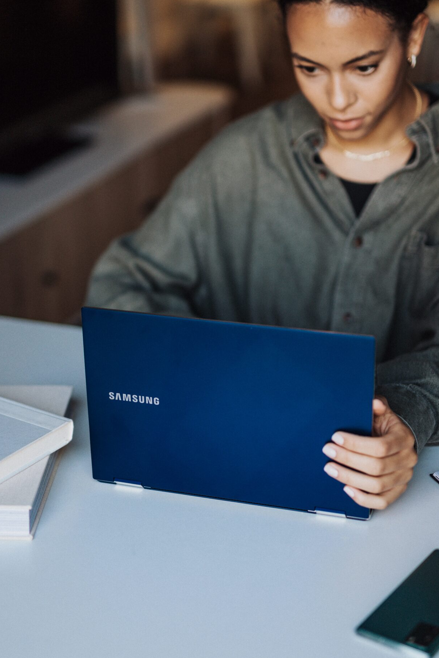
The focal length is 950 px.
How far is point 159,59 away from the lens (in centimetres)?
640

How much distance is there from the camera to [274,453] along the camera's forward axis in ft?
3.29

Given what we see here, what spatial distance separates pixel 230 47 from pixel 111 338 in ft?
20.4

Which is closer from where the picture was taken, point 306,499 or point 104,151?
point 306,499

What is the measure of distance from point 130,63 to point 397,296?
2609mm

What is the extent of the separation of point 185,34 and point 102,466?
19.2 ft

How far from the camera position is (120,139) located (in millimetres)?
3259

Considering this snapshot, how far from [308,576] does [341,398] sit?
7.2 inches

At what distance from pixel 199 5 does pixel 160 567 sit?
18.3ft

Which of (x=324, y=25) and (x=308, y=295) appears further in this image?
(x=308, y=295)

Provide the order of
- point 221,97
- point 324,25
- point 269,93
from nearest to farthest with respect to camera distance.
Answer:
point 324,25 → point 221,97 → point 269,93

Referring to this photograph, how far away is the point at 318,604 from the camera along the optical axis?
913mm

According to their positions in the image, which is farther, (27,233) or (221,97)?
(221,97)

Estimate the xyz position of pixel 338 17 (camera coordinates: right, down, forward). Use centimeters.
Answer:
(16, -42, 128)

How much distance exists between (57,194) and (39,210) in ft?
0.43

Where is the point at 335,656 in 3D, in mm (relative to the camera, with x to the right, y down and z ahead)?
(103, 292, 850)

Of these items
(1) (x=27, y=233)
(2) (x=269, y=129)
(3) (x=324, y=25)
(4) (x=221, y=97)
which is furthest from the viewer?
(4) (x=221, y=97)

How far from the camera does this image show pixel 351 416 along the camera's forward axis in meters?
0.96

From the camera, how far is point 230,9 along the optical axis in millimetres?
6057

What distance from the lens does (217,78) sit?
610 centimetres

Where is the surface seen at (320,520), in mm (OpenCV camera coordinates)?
(110, 208, 1032)

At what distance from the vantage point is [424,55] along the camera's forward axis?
18.7ft

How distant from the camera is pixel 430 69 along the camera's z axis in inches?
228
